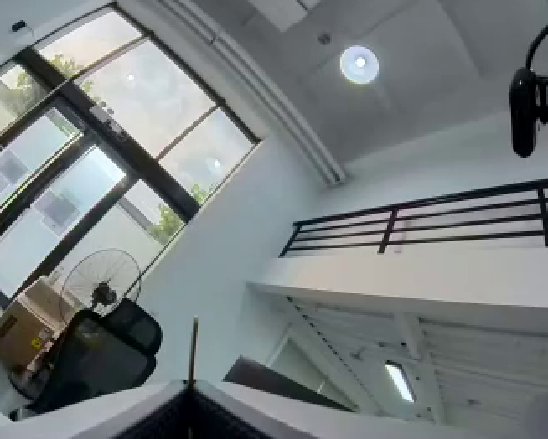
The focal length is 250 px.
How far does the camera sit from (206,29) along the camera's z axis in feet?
11.408

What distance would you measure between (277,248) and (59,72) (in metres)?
4.061

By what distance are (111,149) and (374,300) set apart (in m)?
3.434

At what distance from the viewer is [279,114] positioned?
4.147 meters

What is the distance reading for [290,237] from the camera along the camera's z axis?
159.12 inches

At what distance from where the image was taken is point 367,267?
2.435m

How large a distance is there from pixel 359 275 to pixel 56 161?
11.946ft

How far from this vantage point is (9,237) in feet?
6.048

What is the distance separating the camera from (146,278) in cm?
261.9

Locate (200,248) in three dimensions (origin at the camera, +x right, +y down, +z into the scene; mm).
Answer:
(-924, 368, 3128)

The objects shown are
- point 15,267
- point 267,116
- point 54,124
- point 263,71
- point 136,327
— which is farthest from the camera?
point 267,116

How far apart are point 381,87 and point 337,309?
11.152 ft

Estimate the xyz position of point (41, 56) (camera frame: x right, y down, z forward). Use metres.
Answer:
(-2.947, -2.509, 2.294)

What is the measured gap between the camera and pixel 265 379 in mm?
465

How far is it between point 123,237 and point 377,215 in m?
3.137

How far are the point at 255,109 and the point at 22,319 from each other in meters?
4.256

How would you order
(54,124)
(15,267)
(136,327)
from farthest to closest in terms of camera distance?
(54,124) → (15,267) → (136,327)

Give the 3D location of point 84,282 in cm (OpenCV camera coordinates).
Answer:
(-207.7, 67.6, 222.3)

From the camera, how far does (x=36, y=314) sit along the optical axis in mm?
1421

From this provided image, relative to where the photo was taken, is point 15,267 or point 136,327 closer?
point 136,327

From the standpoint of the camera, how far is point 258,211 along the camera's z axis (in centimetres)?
381.1

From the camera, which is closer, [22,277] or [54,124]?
[22,277]

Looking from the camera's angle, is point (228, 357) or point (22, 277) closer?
point (22, 277)
